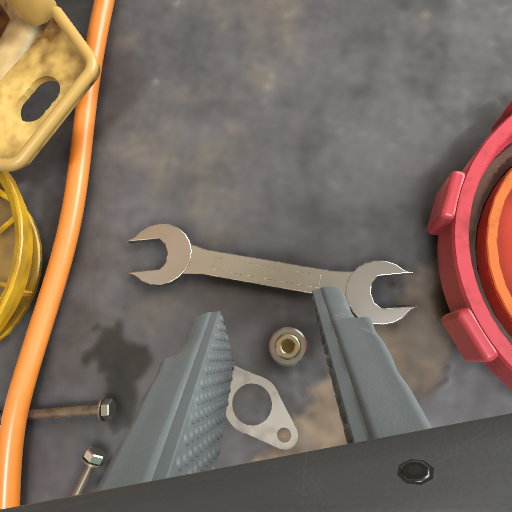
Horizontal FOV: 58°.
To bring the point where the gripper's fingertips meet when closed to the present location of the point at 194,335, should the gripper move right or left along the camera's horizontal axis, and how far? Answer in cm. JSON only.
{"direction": "left", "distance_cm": 2.8}

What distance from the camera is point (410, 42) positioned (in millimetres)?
288

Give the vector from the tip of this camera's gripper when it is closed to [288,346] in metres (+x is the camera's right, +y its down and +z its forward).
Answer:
(0.011, 0.021, 0.067)

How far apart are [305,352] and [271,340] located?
0.063 ft

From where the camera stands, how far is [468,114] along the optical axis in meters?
0.273

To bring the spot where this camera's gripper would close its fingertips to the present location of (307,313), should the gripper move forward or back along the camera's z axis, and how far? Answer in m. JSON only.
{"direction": "forward", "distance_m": 0.077}

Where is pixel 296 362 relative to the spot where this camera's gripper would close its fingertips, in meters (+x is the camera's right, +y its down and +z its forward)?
(0.015, 0.028, 0.062)

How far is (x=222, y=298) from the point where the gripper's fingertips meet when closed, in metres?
0.090

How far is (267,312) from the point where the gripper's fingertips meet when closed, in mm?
80

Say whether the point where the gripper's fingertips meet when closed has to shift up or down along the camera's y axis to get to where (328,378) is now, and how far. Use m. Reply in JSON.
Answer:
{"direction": "down", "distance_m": 0.038}

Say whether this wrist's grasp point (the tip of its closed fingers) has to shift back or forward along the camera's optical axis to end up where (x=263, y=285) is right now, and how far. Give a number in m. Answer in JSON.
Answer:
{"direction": "forward", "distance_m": 0.079}

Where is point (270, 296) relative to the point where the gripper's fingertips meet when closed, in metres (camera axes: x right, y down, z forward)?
(0.002, -0.005, 0.082)

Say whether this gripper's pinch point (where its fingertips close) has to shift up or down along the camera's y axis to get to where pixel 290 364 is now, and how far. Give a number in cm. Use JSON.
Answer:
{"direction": "down", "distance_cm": 2.9}

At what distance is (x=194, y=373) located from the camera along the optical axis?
0.133m

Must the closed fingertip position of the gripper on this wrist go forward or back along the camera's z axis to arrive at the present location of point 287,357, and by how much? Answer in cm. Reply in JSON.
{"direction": "forward", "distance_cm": 6.3}

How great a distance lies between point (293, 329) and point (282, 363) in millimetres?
19

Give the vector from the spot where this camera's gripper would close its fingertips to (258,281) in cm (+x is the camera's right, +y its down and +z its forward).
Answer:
(-0.5, -1.4, 7.9)

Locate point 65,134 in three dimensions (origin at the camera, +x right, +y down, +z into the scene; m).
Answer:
(-0.128, -0.082, 0.308)

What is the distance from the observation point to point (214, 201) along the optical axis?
28.3 cm
